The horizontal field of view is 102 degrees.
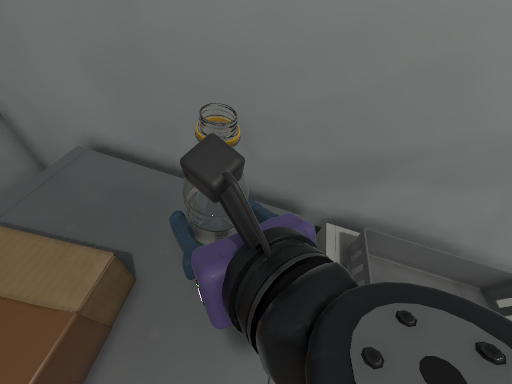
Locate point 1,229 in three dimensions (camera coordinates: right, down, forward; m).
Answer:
(-0.258, 0.038, 0.210)

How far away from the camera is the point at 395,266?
36.6 centimetres

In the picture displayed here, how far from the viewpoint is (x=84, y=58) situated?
296 millimetres

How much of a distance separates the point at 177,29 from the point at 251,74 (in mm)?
98

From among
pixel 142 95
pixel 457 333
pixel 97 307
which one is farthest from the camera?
pixel 142 95

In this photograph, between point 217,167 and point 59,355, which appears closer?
point 217,167

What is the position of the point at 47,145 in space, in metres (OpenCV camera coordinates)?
(-0.474, -0.106, 0.471)

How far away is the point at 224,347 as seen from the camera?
0.25 meters

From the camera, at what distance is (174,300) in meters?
0.28

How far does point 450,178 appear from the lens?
29.8 cm

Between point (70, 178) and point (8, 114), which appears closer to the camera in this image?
point (70, 178)

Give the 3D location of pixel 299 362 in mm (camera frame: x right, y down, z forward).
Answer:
(17, 65, 79)

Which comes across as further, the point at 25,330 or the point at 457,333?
the point at 25,330

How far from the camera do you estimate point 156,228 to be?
334mm

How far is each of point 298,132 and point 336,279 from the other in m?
0.25

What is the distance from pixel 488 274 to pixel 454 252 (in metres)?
0.08

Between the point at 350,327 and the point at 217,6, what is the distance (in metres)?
0.29

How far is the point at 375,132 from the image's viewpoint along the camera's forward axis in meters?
0.28

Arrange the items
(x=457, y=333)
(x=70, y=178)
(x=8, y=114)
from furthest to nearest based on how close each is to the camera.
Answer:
1. (x=8, y=114)
2. (x=70, y=178)
3. (x=457, y=333)

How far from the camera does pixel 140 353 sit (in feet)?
0.78

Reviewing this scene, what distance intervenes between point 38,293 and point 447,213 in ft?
1.76

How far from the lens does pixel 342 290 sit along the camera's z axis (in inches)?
3.36

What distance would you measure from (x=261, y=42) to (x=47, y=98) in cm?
39.9
